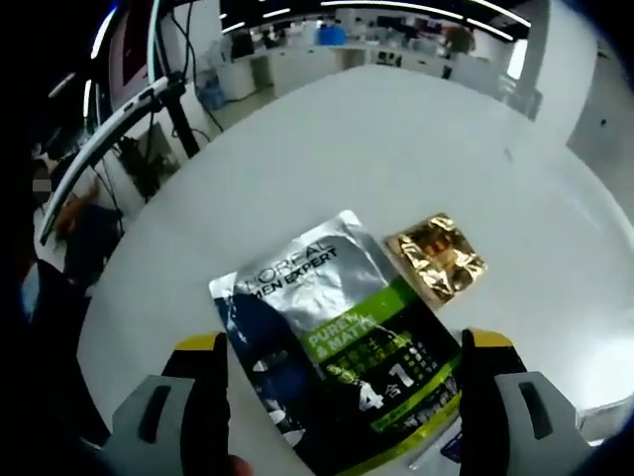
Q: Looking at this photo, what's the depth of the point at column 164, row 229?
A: The point at column 164, row 229 sits about 16.4cm away.
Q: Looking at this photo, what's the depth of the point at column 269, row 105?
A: The point at column 269, row 105 sits about 31.8cm away.
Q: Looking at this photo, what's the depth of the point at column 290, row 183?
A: The point at column 290, row 183 sits about 18.6cm away.
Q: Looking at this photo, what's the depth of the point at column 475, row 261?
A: The point at column 475, row 261 sits about 13.7cm away.
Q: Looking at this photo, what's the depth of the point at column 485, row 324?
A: The point at column 485, row 324 sits about 11.1cm away.
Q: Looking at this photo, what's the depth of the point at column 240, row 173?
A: The point at column 240, row 173 sits about 20.1cm away.
